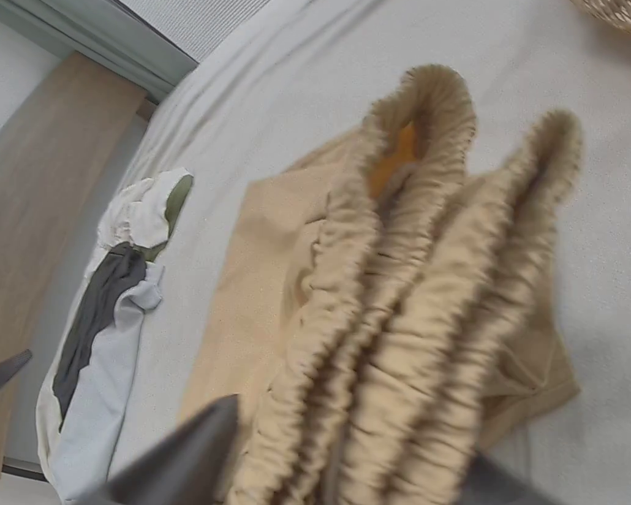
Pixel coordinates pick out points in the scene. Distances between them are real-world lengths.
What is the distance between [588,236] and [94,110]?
1440mm

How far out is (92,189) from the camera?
94.6 centimetres

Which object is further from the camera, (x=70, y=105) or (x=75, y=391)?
(x=70, y=105)

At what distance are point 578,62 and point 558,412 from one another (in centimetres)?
19.8

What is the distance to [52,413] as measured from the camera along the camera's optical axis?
0.544 meters

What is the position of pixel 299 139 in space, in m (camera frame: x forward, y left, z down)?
(0.324, 0.017, -0.120)

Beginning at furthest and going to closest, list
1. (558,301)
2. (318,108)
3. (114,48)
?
1. (114,48)
2. (318,108)
3. (558,301)

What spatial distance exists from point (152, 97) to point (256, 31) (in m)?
0.776

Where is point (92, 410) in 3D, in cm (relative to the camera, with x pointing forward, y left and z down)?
(38.1, 32.7, 23.7)

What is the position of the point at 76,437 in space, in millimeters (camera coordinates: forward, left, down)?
(360, 350, 277)

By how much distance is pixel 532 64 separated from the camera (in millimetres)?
166

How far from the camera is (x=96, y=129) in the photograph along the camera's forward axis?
1.002 meters

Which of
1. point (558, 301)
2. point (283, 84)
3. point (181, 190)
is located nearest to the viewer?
point (558, 301)

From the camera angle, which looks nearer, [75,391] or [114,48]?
[75,391]

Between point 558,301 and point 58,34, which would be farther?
point 58,34

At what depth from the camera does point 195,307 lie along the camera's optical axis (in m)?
0.334

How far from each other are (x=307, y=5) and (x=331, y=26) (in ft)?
0.743

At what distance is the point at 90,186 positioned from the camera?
0.944 m

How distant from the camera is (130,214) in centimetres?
53.8

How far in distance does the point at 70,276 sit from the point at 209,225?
804mm

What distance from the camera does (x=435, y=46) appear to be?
9.45 inches

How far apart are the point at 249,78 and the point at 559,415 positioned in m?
0.617

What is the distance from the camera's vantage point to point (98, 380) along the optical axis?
1.295 feet
